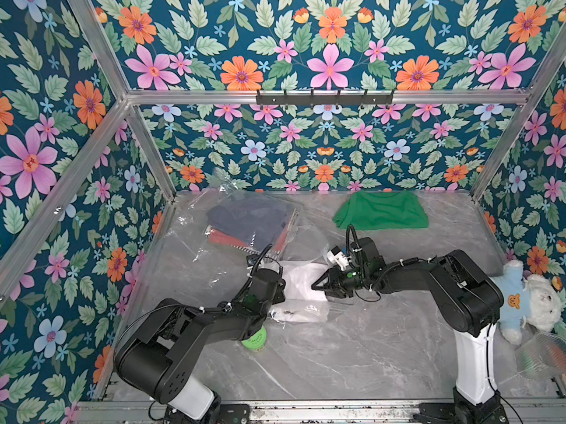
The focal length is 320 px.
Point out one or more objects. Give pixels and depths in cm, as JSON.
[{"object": "green tank top", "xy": [363, 213], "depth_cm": 113.1}]
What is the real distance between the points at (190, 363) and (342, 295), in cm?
50.6
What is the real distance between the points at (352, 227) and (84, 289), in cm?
70.8
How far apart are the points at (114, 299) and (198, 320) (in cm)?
60.3
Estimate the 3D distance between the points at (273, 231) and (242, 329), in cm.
38.6
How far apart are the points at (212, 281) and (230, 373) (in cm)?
27.5
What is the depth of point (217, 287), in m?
0.979
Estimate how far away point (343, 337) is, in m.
0.882
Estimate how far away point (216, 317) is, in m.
0.560
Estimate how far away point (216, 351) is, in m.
0.863
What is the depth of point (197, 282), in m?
0.993
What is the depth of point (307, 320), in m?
0.898
